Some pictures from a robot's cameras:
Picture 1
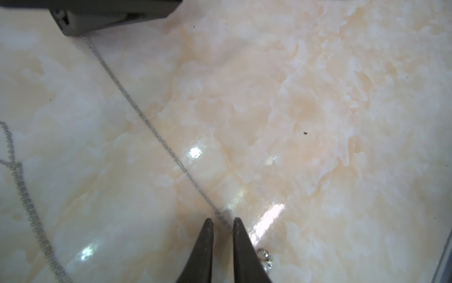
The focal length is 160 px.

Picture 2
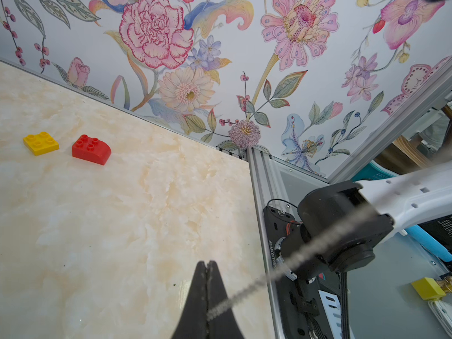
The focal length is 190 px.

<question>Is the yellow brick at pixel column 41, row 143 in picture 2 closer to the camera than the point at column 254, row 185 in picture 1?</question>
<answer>no</answer>
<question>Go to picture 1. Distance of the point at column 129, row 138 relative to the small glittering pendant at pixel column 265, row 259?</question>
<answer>114 mm</answer>
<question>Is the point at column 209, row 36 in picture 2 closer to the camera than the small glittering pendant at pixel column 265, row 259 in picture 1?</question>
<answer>no</answer>
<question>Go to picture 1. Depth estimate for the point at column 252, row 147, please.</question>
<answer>116 mm</answer>
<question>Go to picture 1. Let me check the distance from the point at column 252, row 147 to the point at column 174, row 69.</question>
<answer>80 mm</answer>
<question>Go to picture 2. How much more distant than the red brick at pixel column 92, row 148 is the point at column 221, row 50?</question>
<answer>146 mm</answer>
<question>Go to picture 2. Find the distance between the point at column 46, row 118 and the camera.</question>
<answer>301 mm</answer>
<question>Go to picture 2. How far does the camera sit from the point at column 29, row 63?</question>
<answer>423 mm</answer>
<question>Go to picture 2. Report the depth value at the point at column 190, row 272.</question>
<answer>246 mm</answer>
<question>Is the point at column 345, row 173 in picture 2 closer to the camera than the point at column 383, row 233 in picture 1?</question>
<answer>no</answer>
